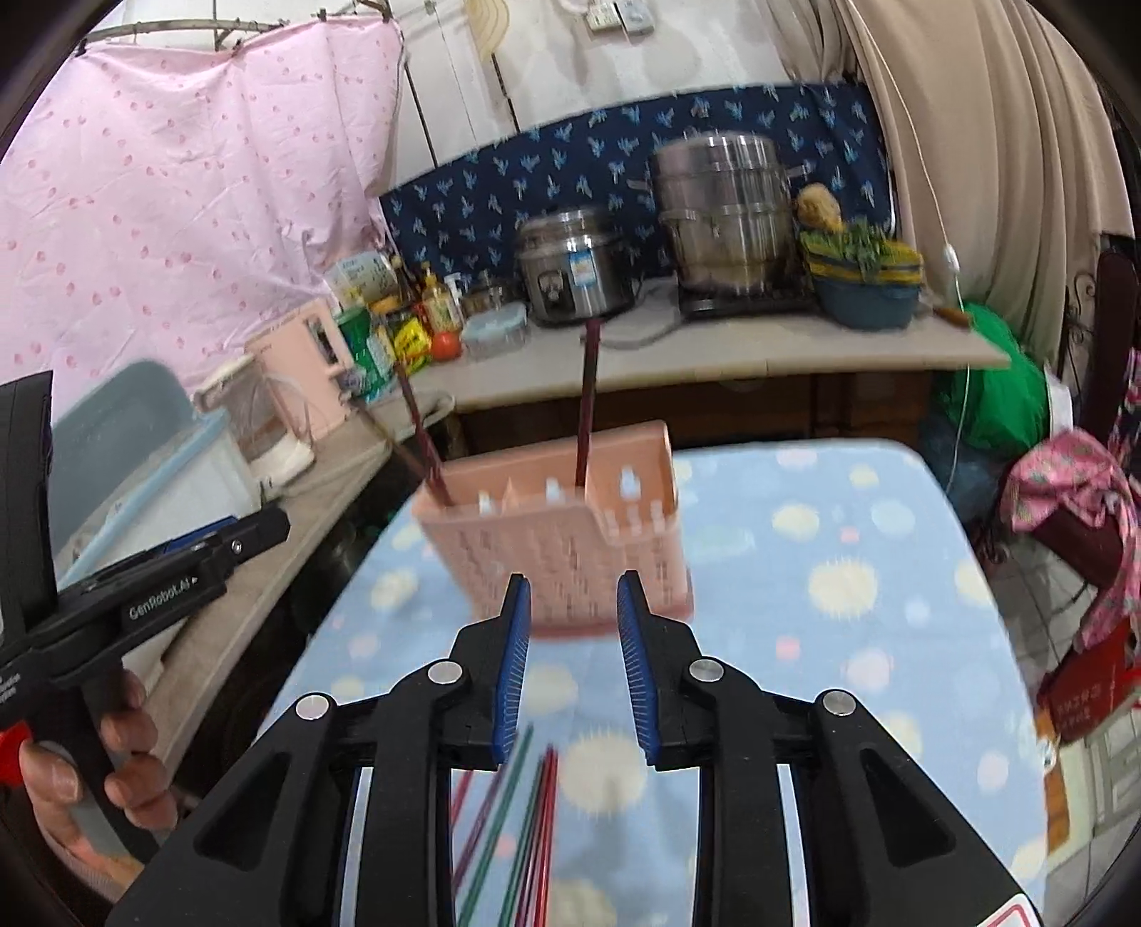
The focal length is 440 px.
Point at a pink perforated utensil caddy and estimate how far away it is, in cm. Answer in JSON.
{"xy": [520, 516], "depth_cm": 28.1}
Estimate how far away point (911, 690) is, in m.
0.22
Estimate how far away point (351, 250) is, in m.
1.05
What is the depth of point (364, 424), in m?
0.73
